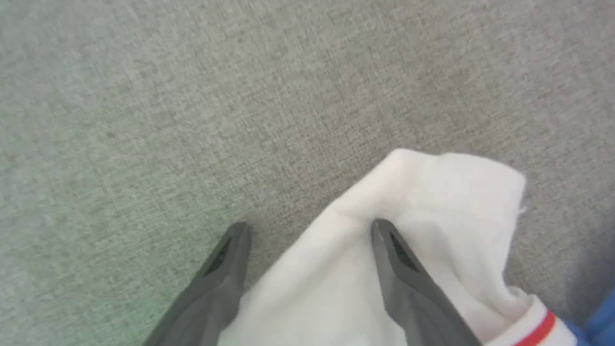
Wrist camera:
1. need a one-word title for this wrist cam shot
Fabric
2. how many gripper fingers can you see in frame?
Two fingers
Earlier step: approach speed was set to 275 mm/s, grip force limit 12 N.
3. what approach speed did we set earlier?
The approach speed was set to 275 mm/s.
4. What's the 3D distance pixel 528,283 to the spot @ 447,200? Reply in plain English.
My estimate is 1.6 in.
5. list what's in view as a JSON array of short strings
["grey woven surface", "white cloth with red stripe", "blue material at right edge", "two dark gripper fingers"]
